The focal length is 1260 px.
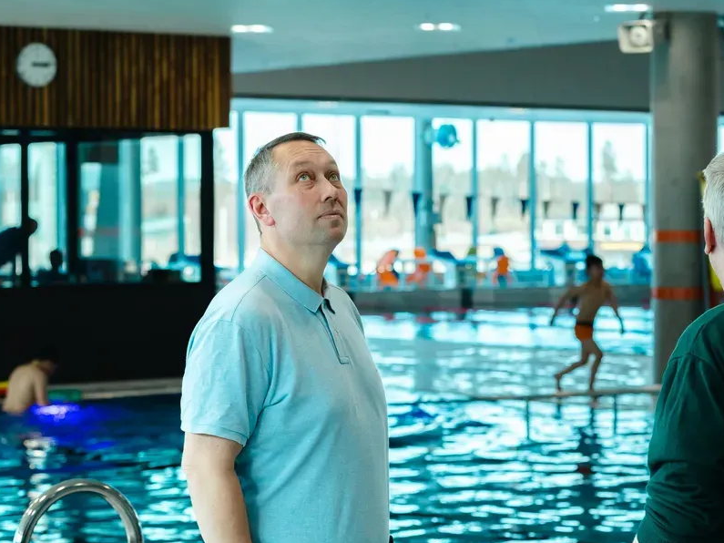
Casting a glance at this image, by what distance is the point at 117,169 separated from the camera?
509 inches

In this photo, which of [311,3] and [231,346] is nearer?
[231,346]

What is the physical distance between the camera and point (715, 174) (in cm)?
202

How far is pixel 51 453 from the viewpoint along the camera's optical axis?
8.92 m

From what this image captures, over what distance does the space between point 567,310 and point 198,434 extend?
2277 centimetres

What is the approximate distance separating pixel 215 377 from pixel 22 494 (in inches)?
222

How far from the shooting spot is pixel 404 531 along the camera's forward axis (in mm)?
6505

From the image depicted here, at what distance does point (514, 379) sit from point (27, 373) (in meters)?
4.96

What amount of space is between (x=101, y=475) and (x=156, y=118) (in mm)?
5547

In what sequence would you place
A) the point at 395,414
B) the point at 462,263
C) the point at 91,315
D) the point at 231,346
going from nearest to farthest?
the point at 231,346, the point at 395,414, the point at 91,315, the point at 462,263

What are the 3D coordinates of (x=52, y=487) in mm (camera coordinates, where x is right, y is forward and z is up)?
(-707, 2886, -494)

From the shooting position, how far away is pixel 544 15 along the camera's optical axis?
12.0m

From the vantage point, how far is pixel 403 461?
28.4ft

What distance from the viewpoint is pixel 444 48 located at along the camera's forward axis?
14484 mm

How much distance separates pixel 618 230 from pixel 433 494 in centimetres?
2373

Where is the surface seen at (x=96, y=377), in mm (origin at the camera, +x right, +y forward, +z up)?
(-2671, 12752, -1071)

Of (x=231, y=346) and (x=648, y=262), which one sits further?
(x=648, y=262)

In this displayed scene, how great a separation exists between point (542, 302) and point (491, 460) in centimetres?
1838

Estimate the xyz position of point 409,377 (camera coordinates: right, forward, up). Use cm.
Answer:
(50, 1325, -112)

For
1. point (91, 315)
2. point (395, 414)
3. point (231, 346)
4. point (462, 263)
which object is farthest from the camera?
point (462, 263)

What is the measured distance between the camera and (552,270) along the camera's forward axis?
95.2ft

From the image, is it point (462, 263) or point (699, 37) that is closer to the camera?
point (699, 37)

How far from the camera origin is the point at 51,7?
1122 centimetres
